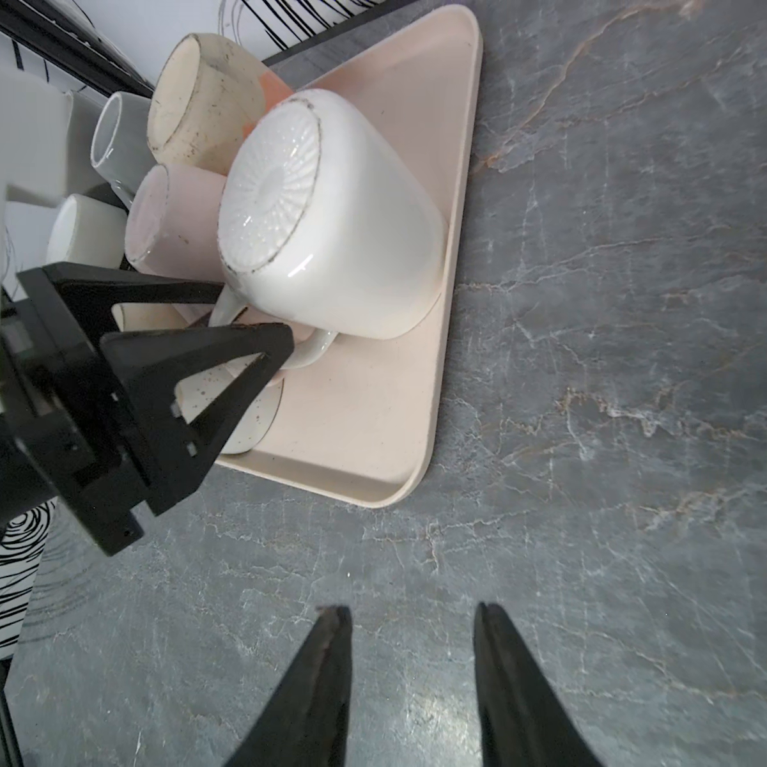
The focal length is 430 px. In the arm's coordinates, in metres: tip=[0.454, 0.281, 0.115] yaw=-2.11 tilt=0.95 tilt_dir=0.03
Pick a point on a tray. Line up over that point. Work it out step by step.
Tray: at (363, 411)
Going straight down, the gripper lands at: (558, 575)
Error right in the image ≈ -0.102 m
Error up in the image ≈ 0.075 m
Image right, in the arm's axes = (cos(yaw), sin(yaw)) = (cos(-2.11), sin(-2.11)) = (-0.513, -0.858)
Image up, in the arm's axes = (-sin(yaw), cos(yaw)) = (0.858, -0.513)
Move = error right * image right + error up * image up = -0.102 * (-0.513, -0.858) + 0.075 * (0.858, -0.513) = (0.117, 0.049) m
Target = tip + move = (0.454, 0.281) + (0.117, 0.049) = (0.571, 0.330) m
Distance to move = sqrt(0.117^2 + 0.049^2) = 0.127 m
Lined up before the move (within 0.02 m)? 0.127 >= 0.02, so no
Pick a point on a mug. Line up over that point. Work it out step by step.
Mug: at (342, 225)
Going straight down, the gripper lands at: (558, 575)
Error right in the image ≈ -0.042 m
Error up in the image ≈ 0.121 m
Image right, in the arm's axes = (cos(yaw), sin(yaw)) = (cos(-2.11), sin(-2.11)) = (-0.513, -0.858)
Image up, in the arm's axes = (-sin(yaw), cos(yaw)) = (0.858, -0.513)
Move = error right * image right + error up * image up = -0.042 * (-0.513, -0.858) + 0.121 * (0.858, -0.513) = (0.125, -0.026) m
Target = tip + move = (0.454, 0.281) + (0.125, -0.026) = (0.579, 0.255) m
Distance to move = sqrt(0.125^2 + (-0.026)^2) = 0.128 m
Lined up before the move (within 0.02 m)? 0.128 >= 0.02, so no
